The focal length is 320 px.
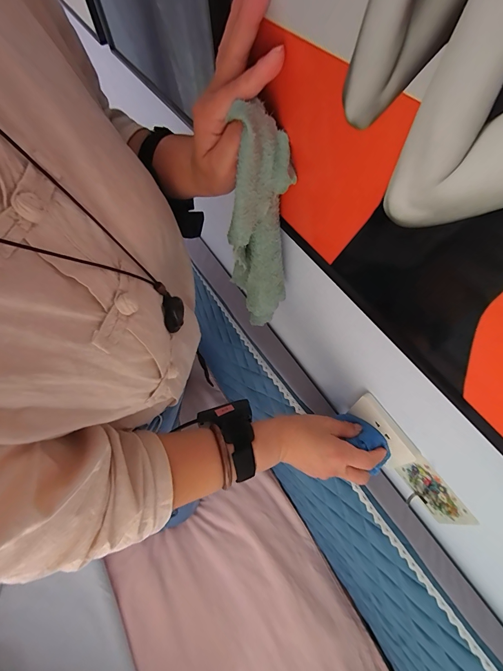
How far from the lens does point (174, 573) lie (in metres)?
0.697

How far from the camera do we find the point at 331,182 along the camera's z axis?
28.8 cm

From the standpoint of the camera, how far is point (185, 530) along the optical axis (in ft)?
2.457

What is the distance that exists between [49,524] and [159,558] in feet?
2.034

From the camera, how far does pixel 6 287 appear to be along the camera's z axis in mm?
172

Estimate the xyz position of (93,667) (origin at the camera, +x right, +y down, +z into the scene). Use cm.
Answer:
(-28.8, 60.5, 58.1)

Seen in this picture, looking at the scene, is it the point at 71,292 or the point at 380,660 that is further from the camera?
the point at 380,660

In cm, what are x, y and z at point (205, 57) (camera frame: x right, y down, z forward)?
(-4.1, -25.2, 29.0)

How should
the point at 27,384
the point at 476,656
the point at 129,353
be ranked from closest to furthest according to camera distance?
the point at 27,384 → the point at 129,353 → the point at 476,656

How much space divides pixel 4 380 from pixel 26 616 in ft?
2.479

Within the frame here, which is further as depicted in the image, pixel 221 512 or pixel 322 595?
pixel 221 512

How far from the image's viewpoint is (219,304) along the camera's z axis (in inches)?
24.36

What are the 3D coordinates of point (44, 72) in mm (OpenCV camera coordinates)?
(-128, -163, 198)

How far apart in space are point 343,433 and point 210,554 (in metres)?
0.531

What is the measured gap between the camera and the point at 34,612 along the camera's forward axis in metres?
0.622

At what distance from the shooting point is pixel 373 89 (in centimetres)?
16.8

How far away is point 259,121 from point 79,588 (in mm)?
862

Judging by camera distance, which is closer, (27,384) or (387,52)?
(387,52)

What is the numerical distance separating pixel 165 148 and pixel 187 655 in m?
0.856

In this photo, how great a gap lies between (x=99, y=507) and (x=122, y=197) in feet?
0.800

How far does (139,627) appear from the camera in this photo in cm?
64.2

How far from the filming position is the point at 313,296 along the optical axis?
1.251 feet

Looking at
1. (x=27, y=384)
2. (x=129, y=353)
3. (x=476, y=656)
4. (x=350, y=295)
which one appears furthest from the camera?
(x=476, y=656)
